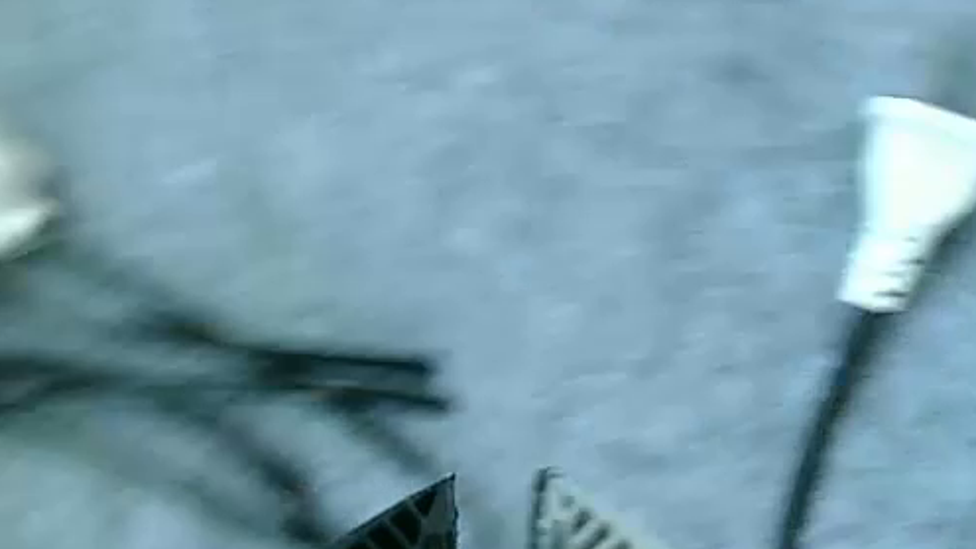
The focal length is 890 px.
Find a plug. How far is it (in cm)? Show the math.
Position in the image: (935, 154)
Edges: (865, 137), (968, 213)
Size in the image = √((968 - 865)² + (213 - 137)²) = 128 px
True size ≈ 2.6 cm
Depth = focal length × true size / size in the image = 890 × 2.6 / 128 = 18.1 cm
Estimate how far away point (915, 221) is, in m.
0.184
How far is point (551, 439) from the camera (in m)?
0.212
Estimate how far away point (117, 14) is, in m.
0.214
